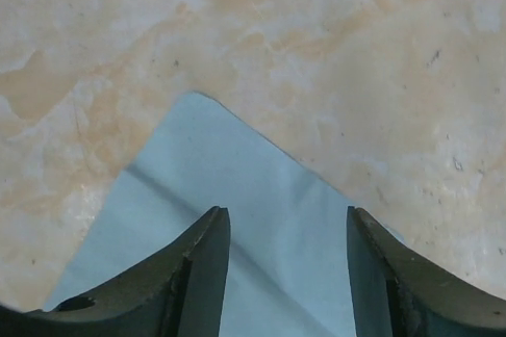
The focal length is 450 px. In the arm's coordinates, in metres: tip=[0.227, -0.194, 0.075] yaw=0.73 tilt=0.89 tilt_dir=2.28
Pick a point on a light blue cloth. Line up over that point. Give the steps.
Light blue cloth: at (206, 163)
Where the gripper would land: (282, 205)
Gap right in the picture: about -0.036 m
Gap up in the picture: about 0.019 m
Picture right, in the arm's axes = (cos(yaw), sin(yaw)) = (cos(0.73), sin(0.73)) = (0.745, 0.667)
Picture up, in the arm's axes = (-sin(yaw), cos(yaw)) = (-0.667, 0.745)
Move = gap right * picture right + gap up * picture up = -0.036 * (0.745, 0.667) + 0.019 * (-0.667, 0.745) = (-0.039, -0.010) m
Target = tip + move = (0.227, -0.194) + (-0.039, -0.010) = (0.188, -0.204) m
Length of the move = sqrt((-0.039)^2 + (-0.010)^2) = 0.040 m
Lined up already (within 0.02 m)? 0.040 >= 0.02, so no
